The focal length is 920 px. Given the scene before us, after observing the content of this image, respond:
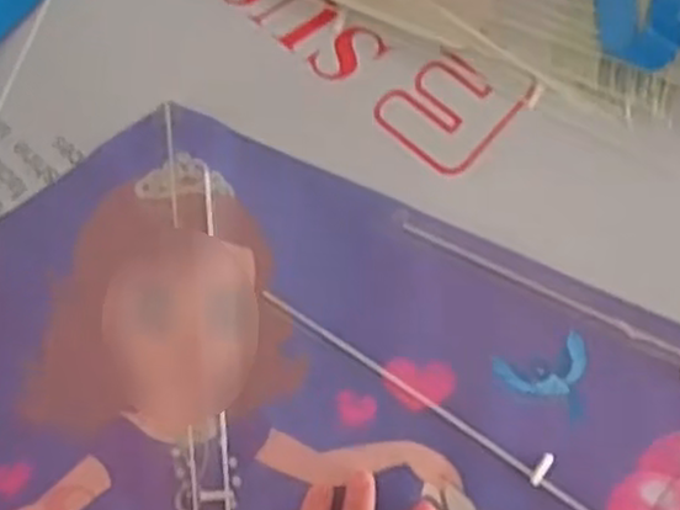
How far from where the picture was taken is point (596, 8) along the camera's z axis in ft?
1.88

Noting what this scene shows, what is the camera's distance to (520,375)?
511 mm

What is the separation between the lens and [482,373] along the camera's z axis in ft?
1.68

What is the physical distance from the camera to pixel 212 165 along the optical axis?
545 mm

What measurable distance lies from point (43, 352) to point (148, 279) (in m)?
0.07

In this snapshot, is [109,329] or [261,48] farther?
[261,48]

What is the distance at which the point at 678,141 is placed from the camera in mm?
555

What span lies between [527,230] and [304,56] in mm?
174

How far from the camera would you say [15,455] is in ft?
1.60

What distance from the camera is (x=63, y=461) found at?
48.7cm

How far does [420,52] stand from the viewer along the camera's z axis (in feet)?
1.89

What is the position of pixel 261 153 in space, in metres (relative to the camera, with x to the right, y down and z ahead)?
(-0.048, -0.061, 0.551)

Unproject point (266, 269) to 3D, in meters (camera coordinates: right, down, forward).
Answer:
(-0.043, 0.008, 0.524)

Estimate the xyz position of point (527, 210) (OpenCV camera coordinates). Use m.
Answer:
(0.109, -0.026, 0.549)

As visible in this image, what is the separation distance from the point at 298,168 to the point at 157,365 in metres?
0.14

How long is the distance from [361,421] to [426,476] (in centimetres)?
4.5

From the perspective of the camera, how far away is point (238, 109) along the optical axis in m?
0.56

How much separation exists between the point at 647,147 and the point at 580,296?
0.10m

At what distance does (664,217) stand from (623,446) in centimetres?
13.8

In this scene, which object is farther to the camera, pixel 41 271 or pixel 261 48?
pixel 261 48
